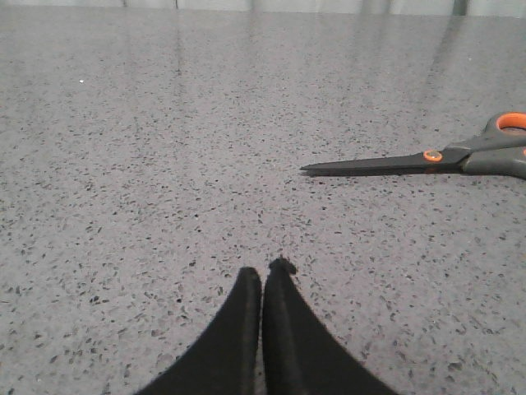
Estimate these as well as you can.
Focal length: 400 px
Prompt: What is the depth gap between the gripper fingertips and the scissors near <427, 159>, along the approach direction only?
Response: 13.4 centimeters.

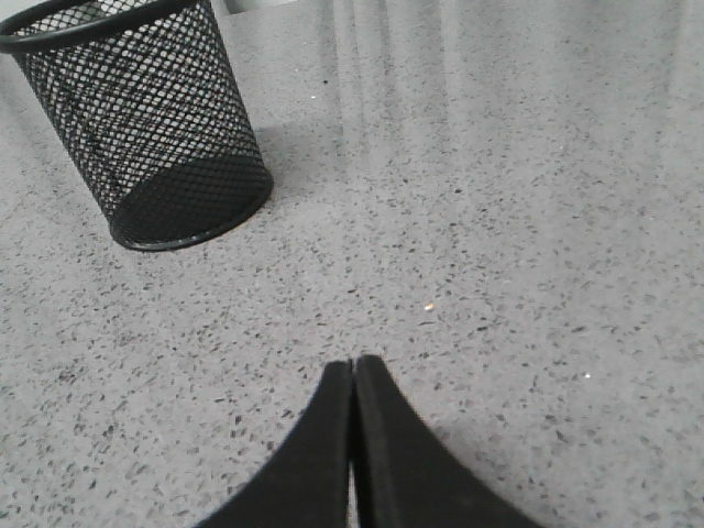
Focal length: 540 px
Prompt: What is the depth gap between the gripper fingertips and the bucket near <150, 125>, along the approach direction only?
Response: 12.6 centimeters.

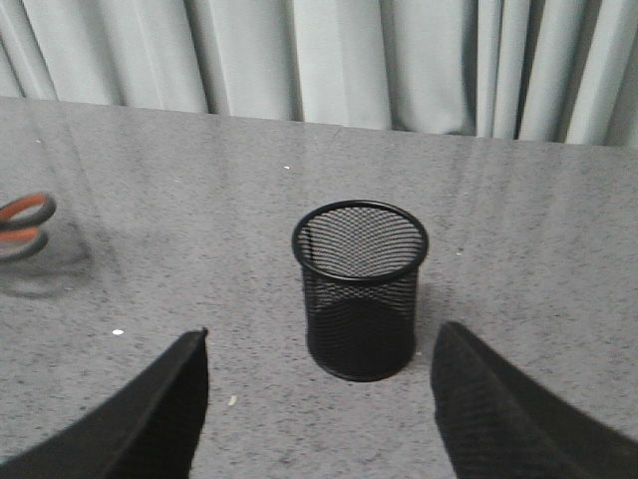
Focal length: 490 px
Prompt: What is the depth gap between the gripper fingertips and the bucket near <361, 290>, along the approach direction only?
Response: 16.6 centimeters.

